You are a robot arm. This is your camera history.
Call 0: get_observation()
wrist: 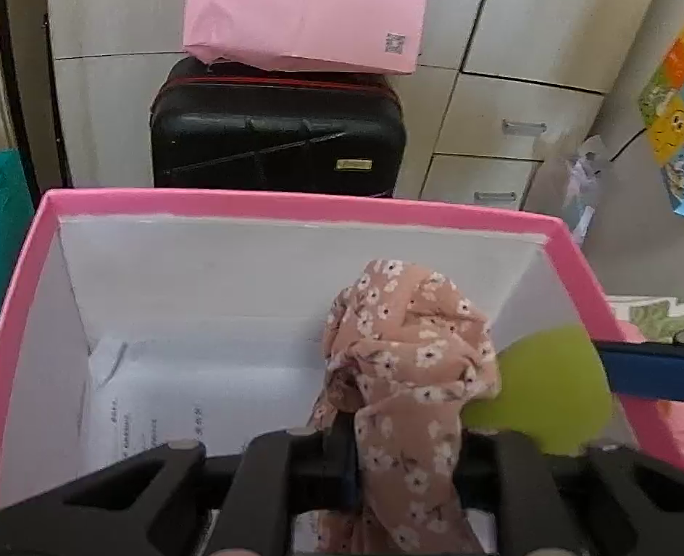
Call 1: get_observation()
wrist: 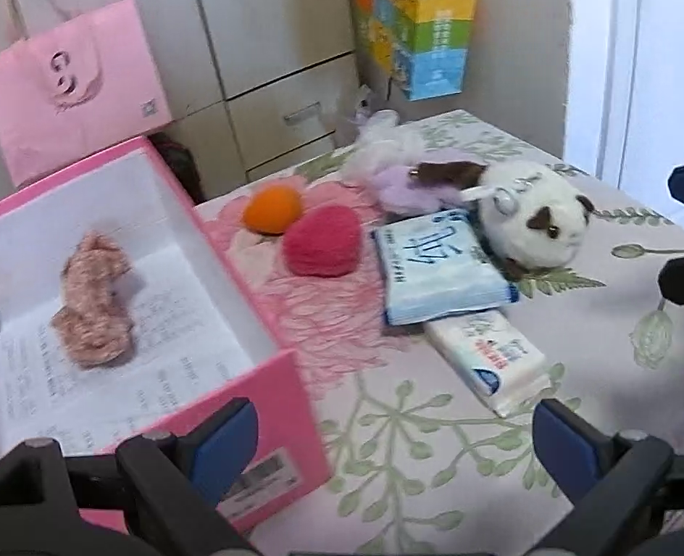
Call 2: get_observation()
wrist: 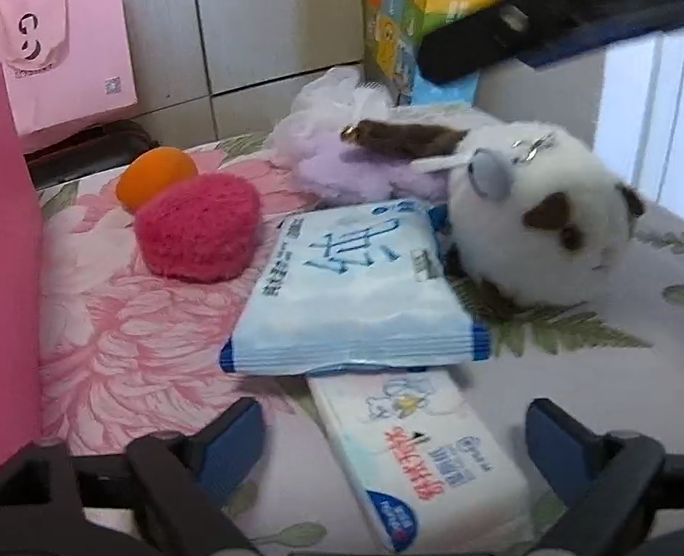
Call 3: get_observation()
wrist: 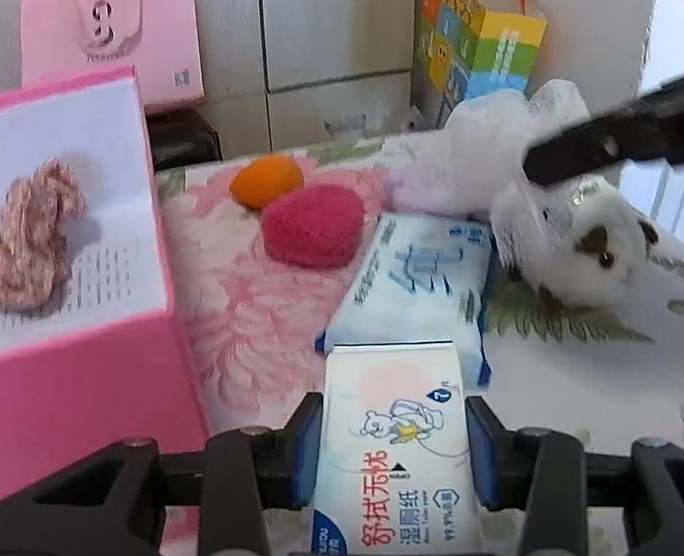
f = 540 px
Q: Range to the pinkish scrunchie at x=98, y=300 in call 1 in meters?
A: 0.349
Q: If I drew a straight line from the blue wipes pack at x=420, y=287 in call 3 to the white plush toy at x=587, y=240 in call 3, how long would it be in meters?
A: 0.091
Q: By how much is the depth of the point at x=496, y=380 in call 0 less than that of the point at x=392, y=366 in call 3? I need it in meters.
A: 0.023
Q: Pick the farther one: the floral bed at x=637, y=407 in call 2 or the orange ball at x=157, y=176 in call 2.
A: orange ball
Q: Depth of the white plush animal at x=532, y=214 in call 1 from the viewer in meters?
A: 0.349
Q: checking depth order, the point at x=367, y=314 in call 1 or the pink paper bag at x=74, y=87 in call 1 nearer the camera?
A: point at x=367, y=314 in call 1
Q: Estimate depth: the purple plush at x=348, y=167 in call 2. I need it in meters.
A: 0.262
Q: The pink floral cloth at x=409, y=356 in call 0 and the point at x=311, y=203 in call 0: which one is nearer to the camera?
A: pink floral cloth at x=409, y=356 in call 0
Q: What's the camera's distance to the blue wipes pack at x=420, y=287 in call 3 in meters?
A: 0.280
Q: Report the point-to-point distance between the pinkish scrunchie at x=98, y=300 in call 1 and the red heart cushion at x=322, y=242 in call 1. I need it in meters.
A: 0.167
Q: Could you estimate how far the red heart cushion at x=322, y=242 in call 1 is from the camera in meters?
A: 0.395
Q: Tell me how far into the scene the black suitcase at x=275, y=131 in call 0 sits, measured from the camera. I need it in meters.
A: 0.675
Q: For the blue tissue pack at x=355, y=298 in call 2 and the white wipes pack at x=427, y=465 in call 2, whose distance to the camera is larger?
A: blue tissue pack
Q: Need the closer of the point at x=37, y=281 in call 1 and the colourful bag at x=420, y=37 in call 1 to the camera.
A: point at x=37, y=281 in call 1
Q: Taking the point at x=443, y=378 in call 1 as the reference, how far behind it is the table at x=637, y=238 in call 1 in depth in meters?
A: 0.064
